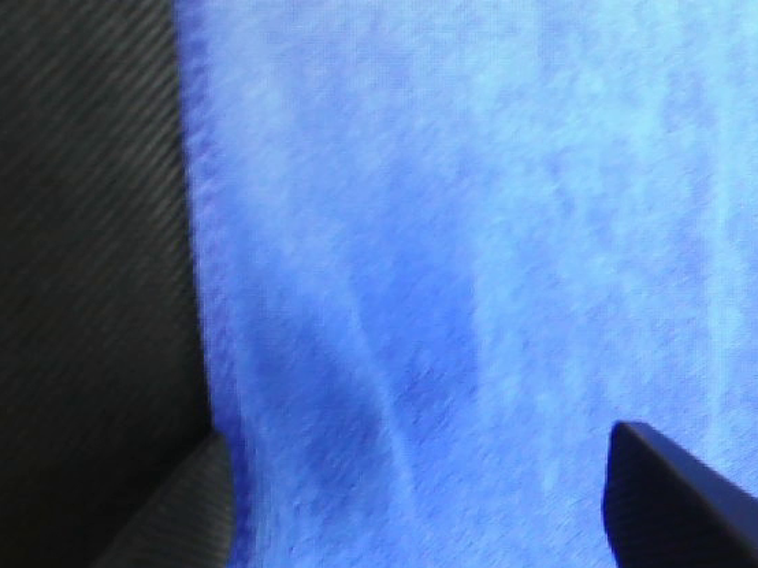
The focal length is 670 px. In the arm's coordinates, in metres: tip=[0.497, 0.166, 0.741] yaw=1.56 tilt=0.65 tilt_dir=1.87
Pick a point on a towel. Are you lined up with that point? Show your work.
Towel: pixel (498, 229)
Spot straight below the gripper: (349, 440)
Error right in the picture ≈ 0.046 m
Error up in the picture ≈ 0.040 m
Picture right, in the arm's axes = (cos(yaw), sin(yaw)) = (cos(1.56), sin(1.56)) = (0.011, 1.000)
Picture up, in the arm's axes = (-sin(yaw), cos(yaw)) = (-1.000, 0.011)
Move = error right × picture right + error up × picture up = 0.046 × (0.011, 1.000) + 0.040 × (-1.000, 0.011) = (-0.039, 0.046) m
Goal = tip + move = (0.497, 0.166) + (-0.039, 0.046) = (0.458, 0.212) m
Distance to move = √((-0.039)² + 0.046²) = 0.060 m
Lined up (within 0.02 m)? 0.060 ≥ 0.02, so no
